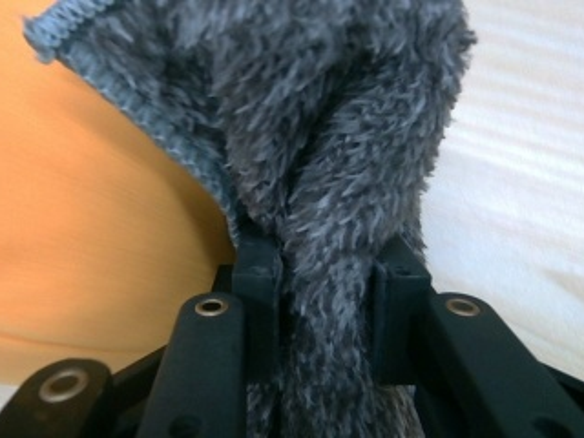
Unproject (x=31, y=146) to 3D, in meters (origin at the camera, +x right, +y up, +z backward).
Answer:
(-0.109, 0.030, -0.161)

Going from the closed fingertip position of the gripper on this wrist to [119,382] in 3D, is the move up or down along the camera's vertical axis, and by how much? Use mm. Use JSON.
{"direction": "down", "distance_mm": 19}

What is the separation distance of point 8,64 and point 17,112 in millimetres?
28

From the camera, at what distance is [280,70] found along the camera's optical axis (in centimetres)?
7.5

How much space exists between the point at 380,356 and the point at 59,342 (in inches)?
4.51

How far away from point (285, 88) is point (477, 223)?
0.346 ft

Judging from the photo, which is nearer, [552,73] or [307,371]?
[307,371]

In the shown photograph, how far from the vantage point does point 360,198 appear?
0.257ft

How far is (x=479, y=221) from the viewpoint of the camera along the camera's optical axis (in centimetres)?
15.1

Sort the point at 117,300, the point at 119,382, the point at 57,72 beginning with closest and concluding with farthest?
the point at 119,382, the point at 117,300, the point at 57,72

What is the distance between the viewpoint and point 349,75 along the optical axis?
0.263 ft

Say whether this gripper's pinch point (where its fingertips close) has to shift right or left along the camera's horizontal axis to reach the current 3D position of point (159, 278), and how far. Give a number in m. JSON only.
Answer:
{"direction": "left", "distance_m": 0.049}

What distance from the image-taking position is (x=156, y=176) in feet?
0.468

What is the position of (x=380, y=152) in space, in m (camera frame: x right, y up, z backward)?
(0.017, 0.013, -0.079)

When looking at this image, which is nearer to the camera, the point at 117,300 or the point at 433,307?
the point at 433,307

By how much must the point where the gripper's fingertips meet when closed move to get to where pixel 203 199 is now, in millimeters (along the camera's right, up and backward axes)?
(-36, 13, -26)

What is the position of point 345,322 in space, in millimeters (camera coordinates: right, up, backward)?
(10, -20, -77)

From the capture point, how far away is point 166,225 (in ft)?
0.446

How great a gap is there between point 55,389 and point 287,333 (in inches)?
1.62

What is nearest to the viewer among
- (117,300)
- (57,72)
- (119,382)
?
(119,382)

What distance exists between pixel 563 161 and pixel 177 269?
0.501 feet

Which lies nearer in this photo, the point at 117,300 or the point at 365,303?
the point at 365,303

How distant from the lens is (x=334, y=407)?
0.252ft

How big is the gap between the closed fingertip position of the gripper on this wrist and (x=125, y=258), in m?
0.067

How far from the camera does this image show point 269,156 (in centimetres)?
8.1

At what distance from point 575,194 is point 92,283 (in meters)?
0.184

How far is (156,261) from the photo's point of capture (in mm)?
134
